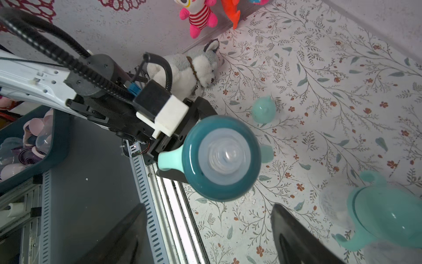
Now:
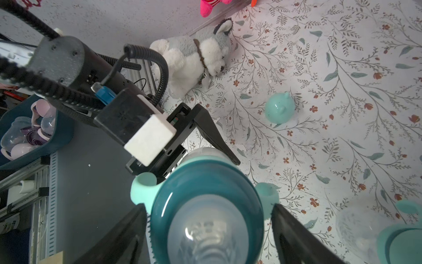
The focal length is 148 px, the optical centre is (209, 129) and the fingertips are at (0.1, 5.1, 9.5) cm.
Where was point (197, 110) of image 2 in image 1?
[199, 101]
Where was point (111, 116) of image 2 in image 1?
[144, 98]
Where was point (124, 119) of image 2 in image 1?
[153, 99]
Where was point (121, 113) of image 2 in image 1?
[150, 95]
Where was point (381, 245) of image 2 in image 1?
[349, 205]
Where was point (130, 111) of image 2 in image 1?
[156, 94]
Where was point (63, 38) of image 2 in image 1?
[94, 56]
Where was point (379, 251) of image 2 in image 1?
[349, 209]
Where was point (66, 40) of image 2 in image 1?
[97, 57]
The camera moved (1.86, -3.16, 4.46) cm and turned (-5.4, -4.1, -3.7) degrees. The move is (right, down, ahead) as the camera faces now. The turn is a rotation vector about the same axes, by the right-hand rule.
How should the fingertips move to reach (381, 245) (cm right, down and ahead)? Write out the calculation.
Same point in image 1: (349, 205)
Lens distortion: small
Without the rotation = (349, 205) rotated by (5.4, 4.1, 3.7) degrees = (358, 202)
Disparity in y = 202 - 245 = -43 px
Pixels from centre = 202 - 129 = 73 px
Depth = (focal length * move down - pixels from centre * move ahead) / disparity = (148 * (-3.16) - 73 * 4.46) / (-43) = (-467.68 - 325.58) / (-43) = -793.26 / (-43) = 18.4 cm
Right of the camera ~ 21.5 cm
Down from the camera ~ 13.5 cm
Offset = (right, down, depth) - fingertips = (21.5, 13.5, 18.4) - (0.1, 5.1, 9.5) = (21.4, 8.4, 8.9) cm
Would the fingertips close on that exact spot? no
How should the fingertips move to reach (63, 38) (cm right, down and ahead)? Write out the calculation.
Same point in image 1: (94, 56)
Lens distortion: small
Without the rotation = (94, 56) rotated by (5.4, 4.1, 3.7) degrees = (110, 35)
Disparity in x = 110 - 63 = 47 px
Pixels from centre = 110 - 209 = -99 px
Depth = (focal length * move right - pixels from centre * move ahead) / disparity = (148 * 1.86 - (-99) * 4.46) / 47 = (275.28 - (-441.54)) / 47 = 716.82 / 47 = 15.3 cm
Right of the camera ~ -15.2 cm
Down from the camera ~ -8.8 cm
Offset = (right, down, depth) - fingertips = (-15.2, -8.8, 15.3) - (0.1, 5.1, 9.5) = (-15.3, -13.9, 5.8) cm
Would the fingertips close on that exact spot? no
